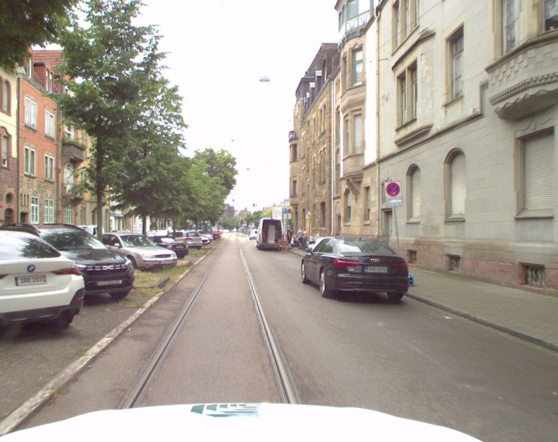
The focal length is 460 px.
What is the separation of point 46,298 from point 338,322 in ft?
15.1

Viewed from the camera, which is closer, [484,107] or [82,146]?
[484,107]

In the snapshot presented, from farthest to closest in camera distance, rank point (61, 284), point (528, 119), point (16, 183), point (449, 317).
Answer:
point (16, 183) > point (528, 119) > point (449, 317) > point (61, 284)

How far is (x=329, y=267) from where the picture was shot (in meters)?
10.7

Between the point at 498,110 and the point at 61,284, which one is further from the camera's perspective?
the point at 498,110

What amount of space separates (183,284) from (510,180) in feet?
29.1

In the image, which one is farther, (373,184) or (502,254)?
(373,184)

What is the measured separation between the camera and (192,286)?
12.6 metres

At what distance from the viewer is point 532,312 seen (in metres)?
9.06

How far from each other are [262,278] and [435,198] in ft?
21.6

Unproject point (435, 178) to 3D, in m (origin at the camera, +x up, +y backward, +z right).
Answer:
(1.41, -16.69, 5.21)

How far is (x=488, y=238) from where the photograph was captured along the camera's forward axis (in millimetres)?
13336

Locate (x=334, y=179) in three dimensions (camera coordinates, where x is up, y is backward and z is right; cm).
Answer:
(277, -3261, 355)

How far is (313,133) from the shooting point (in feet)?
132

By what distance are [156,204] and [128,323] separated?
43.1 ft

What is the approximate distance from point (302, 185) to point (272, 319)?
40.0 meters

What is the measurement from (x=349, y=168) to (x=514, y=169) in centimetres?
1398

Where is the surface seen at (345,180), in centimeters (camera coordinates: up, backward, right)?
(229, -2717, 360)

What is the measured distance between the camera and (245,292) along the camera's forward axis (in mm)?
11354

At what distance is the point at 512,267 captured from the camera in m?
12.1

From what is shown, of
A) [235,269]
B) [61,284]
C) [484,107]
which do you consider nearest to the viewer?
[61,284]

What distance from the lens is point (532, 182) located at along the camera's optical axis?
11867 millimetres

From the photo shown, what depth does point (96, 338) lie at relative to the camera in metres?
5.98
